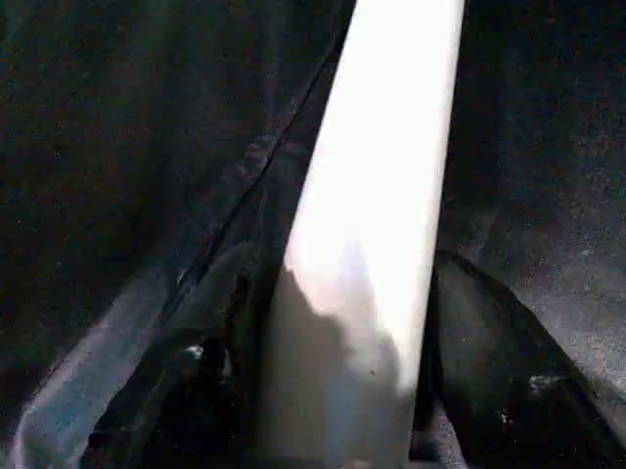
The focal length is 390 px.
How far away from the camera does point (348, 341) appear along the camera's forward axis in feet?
0.252

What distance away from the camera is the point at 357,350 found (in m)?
0.076

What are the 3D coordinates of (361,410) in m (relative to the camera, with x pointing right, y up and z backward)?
(0.009, -0.033, -0.073)

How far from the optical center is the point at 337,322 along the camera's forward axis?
0.258 feet

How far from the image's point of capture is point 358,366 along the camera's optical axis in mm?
75

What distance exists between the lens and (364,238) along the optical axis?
8.6 centimetres

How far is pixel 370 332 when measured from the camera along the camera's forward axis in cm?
7.8

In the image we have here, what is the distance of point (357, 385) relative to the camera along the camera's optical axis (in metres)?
0.074

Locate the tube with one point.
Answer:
[381,225]

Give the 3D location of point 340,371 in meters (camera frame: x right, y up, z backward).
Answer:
(0.005, -0.026, -0.075)

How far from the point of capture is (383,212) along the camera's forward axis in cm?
8.9
